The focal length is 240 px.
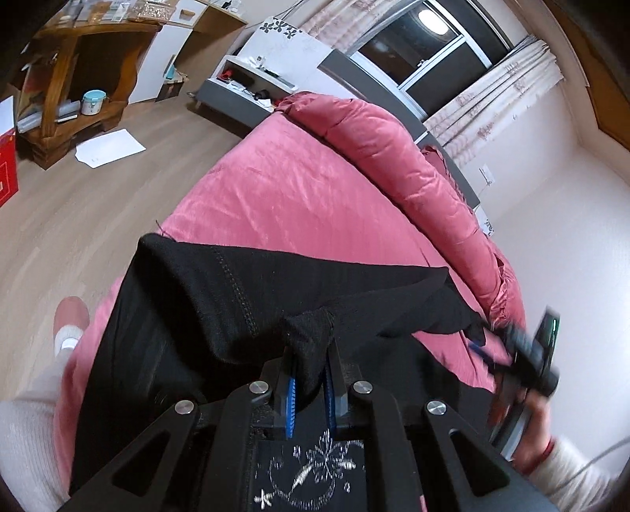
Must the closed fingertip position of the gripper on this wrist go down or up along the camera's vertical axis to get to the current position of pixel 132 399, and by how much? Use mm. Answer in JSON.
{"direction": "down", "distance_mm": 37}

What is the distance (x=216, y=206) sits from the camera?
254 mm

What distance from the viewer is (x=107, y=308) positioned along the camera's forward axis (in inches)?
5.17

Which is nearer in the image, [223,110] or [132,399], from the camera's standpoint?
[132,399]

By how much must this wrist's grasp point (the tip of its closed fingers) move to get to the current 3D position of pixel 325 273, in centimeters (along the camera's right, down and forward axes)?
(1.4, -3.6, 8.5)

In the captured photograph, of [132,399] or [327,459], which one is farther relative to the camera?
[327,459]

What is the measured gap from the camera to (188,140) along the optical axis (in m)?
1.046

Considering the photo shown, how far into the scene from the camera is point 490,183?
6.084 feet

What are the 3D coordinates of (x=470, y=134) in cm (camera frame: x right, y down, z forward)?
(137.6, -120.3, 147.5)

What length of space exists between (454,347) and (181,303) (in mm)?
513

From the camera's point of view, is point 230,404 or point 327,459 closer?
point 230,404

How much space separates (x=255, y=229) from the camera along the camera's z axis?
0.269 meters

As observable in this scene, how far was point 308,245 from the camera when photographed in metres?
0.308

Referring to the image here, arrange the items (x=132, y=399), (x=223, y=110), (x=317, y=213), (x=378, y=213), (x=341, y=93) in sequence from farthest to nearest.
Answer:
1. (x=341, y=93)
2. (x=223, y=110)
3. (x=378, y=213)
4. (x=317, y=213)
5. (x=132, y=399)

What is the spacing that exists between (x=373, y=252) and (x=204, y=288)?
0.329 metres

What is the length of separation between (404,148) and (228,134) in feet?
3.954

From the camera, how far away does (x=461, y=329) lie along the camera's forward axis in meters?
0.499

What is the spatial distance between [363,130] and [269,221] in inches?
19.40

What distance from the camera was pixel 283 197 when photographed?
0.342 meters

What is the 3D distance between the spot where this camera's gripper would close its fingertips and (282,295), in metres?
0.050

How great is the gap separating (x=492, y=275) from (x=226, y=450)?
1176 millimetres

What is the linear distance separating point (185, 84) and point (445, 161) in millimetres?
2168

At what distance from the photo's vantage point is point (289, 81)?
1323 millimetres

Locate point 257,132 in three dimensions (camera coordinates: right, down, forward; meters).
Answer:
(-0.114, -0.306, 0.451)

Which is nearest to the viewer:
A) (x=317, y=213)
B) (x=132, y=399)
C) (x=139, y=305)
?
(x=132, y=399)

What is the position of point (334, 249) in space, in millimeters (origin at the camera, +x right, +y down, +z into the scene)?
(34, -34, 337)

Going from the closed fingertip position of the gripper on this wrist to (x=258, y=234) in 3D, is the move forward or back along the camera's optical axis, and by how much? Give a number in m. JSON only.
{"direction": "forward", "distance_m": 0.137}
